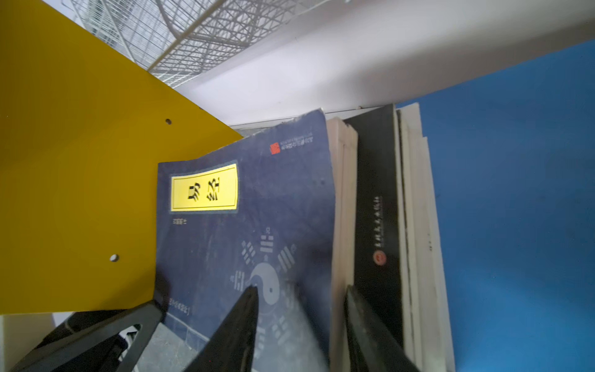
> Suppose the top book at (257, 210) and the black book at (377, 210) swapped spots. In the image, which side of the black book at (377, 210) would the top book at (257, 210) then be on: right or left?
Right
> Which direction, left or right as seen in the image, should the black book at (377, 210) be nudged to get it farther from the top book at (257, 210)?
Right
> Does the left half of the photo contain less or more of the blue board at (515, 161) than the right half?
Less
